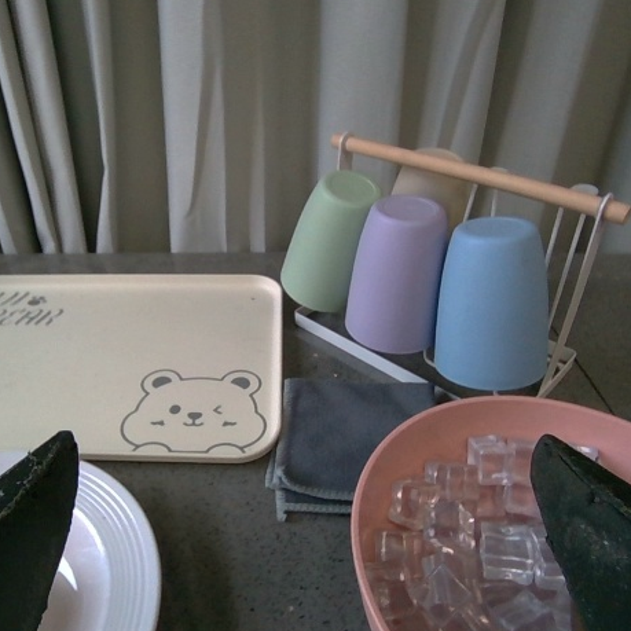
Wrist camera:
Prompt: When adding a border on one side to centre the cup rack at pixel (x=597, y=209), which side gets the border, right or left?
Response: right

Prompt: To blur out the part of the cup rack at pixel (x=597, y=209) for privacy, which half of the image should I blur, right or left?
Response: right

